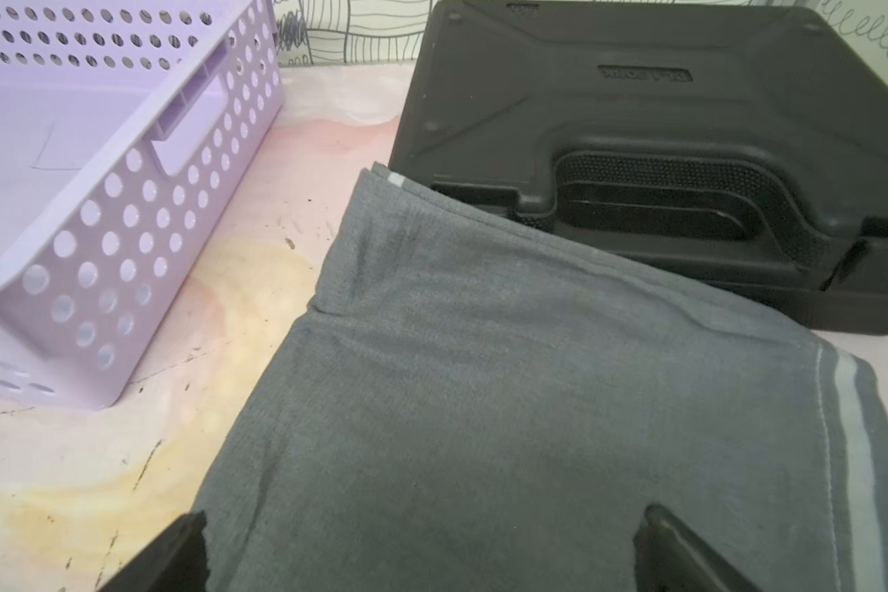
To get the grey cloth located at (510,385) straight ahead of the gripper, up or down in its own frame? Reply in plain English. To aim directly at the grey cloth located at (510,385), the end effector must shift, in its own frame, down.
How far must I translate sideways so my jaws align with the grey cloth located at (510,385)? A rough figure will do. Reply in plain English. My estimate is 38 millimetres to the right.
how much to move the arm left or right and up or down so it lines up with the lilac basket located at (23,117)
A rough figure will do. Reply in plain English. Shift it 291 millimetres to the left and 36 millimetres up.
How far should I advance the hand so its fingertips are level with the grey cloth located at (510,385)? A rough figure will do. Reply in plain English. 90 millimetres forward.
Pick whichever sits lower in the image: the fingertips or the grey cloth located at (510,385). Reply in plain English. In the image, the fingertips appear lower than the grey cloth located at (510,385).
